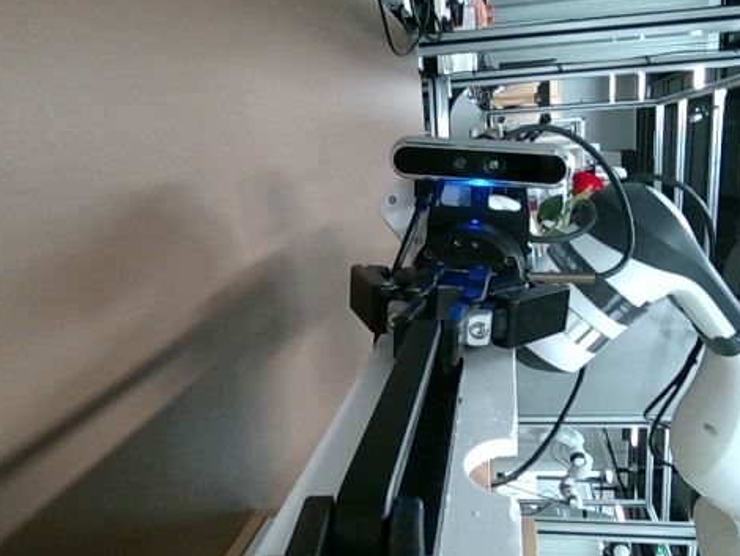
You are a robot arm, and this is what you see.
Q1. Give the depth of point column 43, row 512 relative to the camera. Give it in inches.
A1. The camera is 10.2 inches from point column 43, row 512.

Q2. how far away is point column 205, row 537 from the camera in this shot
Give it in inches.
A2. Depth: 15.3 inches.

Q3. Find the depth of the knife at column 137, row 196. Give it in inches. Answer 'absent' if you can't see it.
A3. absent

